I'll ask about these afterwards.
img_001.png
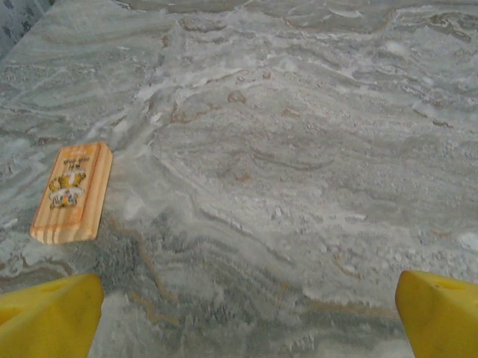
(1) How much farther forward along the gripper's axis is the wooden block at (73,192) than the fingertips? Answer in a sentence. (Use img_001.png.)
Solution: The forward distance from the fingertips along the tool axis to the wooden block at (73,192) is 3 in.
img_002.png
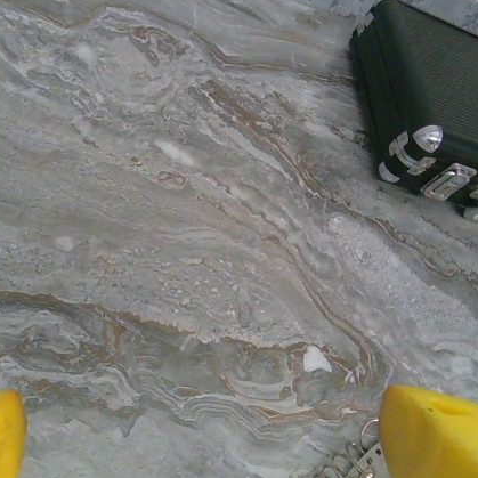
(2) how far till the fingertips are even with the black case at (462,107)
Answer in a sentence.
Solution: Moving straight along its axis, the tool tip reaches the level of the black case at (462,107) after 13 in.
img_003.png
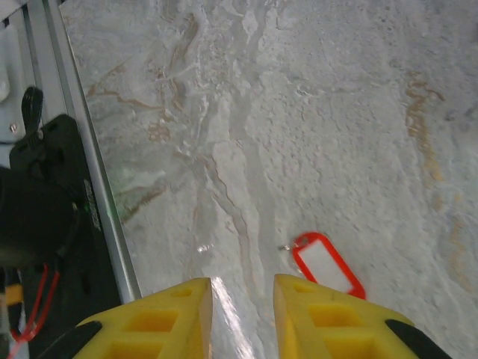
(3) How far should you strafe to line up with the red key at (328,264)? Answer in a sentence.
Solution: The TCP must translate sideways to align with the red key at (328,264), by 2 in right.
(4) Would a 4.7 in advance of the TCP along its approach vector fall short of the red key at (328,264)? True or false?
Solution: False
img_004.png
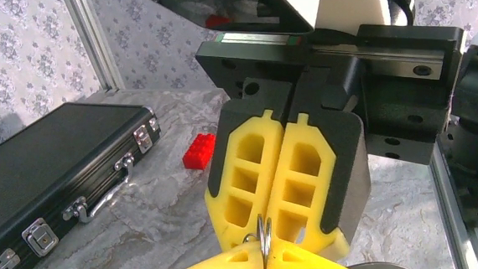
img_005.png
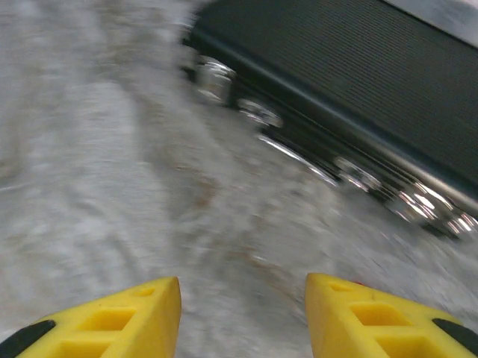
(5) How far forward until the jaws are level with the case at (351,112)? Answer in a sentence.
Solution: The along-axis distance from the fingertips to the case at (351,112) works out to 6 in.
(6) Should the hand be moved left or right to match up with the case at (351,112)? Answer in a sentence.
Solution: To grasp the case at (351,112), the jaws have to slide right.
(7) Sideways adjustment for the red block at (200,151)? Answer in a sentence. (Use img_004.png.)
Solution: Seen from the wrist camera, the red block at (200,151) is offset from the fingertips by 4 in left.
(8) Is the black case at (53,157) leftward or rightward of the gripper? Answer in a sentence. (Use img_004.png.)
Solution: The black case at (53,157) lies to the gripper's left.
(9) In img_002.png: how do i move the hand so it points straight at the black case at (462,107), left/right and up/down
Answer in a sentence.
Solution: For the TCP to aim directly at the black case at (462,107), the required in-plane correction is 9 in right and 1 in up.
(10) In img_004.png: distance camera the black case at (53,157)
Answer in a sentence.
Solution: Seen from the camera, the black case at (53,157) lies at a depth of 17 in.
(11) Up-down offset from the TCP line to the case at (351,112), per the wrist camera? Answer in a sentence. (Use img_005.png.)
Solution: In the gripper's frame, the case at (351,112) sits relative to its pointing line, up or down, at 1 in up.
